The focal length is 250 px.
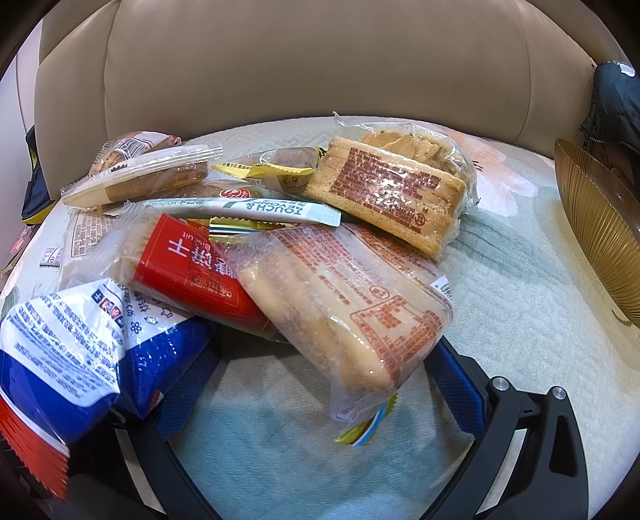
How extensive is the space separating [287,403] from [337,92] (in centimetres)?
29.9

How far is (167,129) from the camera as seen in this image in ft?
0.807

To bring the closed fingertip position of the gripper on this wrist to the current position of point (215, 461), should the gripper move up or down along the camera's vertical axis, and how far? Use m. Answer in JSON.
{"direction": "down", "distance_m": 0.043}

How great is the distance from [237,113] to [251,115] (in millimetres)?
18

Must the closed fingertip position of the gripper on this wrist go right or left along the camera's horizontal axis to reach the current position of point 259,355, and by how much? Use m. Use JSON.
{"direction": "left", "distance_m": 0.028}

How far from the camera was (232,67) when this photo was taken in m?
0.204

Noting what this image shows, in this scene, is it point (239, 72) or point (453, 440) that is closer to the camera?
point (453, 440)

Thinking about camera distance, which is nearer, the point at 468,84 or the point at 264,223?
the point at 264,223

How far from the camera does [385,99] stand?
24.4 cm

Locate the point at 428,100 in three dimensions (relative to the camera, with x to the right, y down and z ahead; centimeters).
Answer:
(13.6, -20.4, 23.9)

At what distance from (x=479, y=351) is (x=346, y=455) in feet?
0.260

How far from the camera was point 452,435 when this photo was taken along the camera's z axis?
0.244 feet

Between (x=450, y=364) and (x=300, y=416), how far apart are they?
61mm

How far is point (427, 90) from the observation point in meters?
0.229

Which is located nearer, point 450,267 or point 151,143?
point 450,267

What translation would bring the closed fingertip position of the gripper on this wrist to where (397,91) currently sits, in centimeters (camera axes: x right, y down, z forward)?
(9.1, -24.3, 10.5)

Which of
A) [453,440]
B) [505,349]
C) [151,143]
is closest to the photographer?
[453,440]

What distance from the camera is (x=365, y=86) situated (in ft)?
0.763

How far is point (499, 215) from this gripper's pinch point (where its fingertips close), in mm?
169

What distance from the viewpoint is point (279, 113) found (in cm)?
25.6

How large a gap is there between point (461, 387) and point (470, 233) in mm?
121

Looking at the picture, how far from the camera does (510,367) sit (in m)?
0.089

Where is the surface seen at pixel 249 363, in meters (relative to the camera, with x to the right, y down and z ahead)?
(-0.031, 0.044, 0.098)

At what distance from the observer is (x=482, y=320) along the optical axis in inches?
4.27

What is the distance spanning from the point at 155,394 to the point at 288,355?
2.42 inches

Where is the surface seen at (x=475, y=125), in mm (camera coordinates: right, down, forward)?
(220, -194, 257)

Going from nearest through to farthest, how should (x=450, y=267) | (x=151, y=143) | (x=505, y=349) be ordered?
(x=505, y=349) < (x=450, y=267) < (x=151, y=143)
